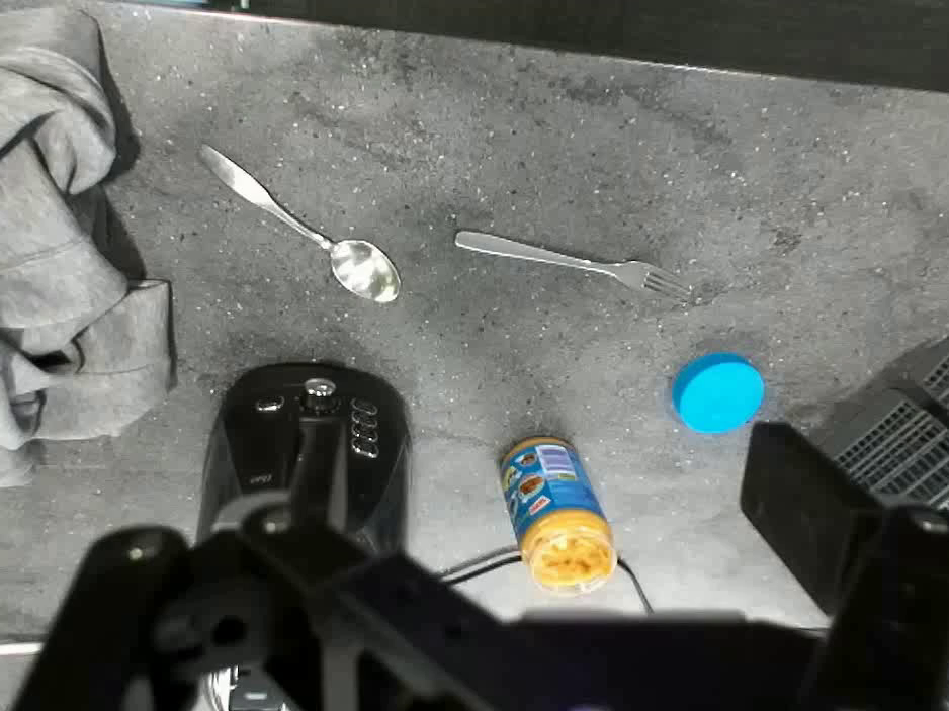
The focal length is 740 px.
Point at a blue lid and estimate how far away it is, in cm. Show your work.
Position in the image: (717, 390)
Edges: (677, 413), (758, 372)
Apparent span = sqrt((758 - 677)**2 + (413 - 372)**2) = 91 px
Physical span ~ 7.1 cm
Distance from the camera = focal length * physical span / apparent span = 740 * 7.1 / 91 = 57.7 cm
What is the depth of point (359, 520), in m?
0.483
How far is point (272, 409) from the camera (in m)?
0.537
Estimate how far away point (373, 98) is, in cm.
50.0
